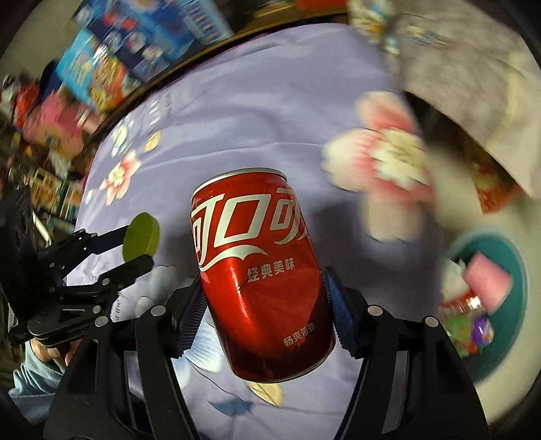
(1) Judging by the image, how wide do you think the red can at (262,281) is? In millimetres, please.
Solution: 57 millimetres
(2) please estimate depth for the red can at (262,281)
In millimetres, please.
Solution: 84 millimetres
